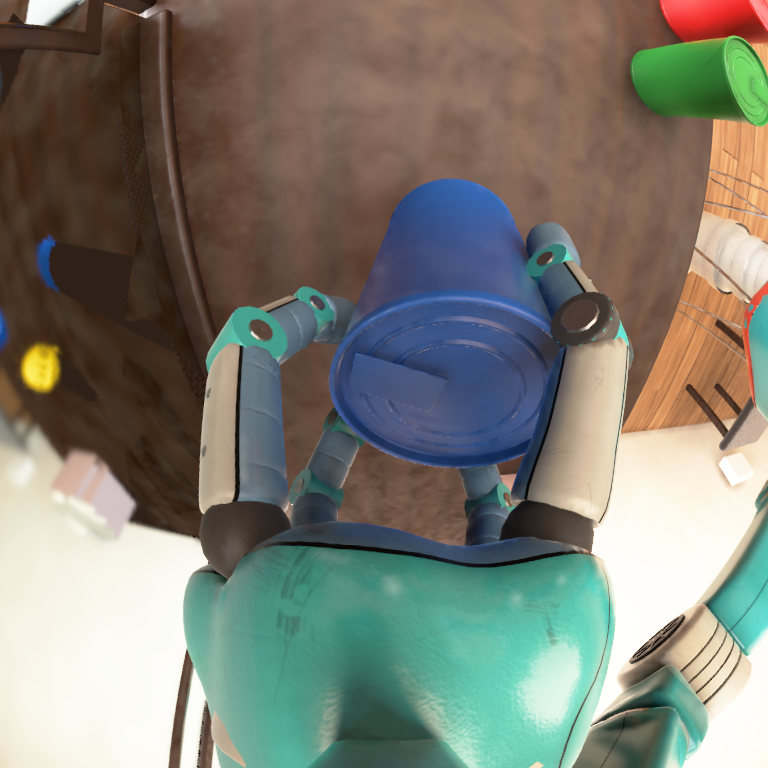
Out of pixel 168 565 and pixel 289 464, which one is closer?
pixel 168 565

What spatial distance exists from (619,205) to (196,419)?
45.6 centimetres

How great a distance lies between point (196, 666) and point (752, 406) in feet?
5.870

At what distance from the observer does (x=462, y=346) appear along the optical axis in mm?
76

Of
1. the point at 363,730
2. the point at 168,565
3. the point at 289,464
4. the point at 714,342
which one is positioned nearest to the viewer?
the point at 363,730

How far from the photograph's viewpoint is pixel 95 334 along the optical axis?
16.4cm

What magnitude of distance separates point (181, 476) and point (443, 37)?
16.95 inches

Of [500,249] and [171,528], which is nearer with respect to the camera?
[500,249]

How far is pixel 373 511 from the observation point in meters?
0.494

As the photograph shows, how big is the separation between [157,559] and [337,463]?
23.4cm

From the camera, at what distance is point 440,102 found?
180mm

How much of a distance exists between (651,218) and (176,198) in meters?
0.426

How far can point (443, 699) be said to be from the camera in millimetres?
21

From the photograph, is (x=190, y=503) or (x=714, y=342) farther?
(x=714, y=342)

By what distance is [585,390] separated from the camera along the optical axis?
4.9 centimetres

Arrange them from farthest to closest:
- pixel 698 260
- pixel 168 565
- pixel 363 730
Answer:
pixel 698 260, pixel 168 565, pixel 363 730

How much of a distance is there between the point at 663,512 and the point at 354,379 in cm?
172.3

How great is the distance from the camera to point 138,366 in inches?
8.43

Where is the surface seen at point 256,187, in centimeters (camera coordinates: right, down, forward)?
(-10.1, -15.6, 21.9)

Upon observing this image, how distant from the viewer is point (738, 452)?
1.225 metres

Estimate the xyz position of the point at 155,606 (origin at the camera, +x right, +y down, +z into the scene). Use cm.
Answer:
(-19.2, 18.7, 18.9)

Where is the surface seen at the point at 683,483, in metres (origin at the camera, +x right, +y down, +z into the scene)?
(1.532, 0.509, 1.161)

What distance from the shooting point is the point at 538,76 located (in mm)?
157
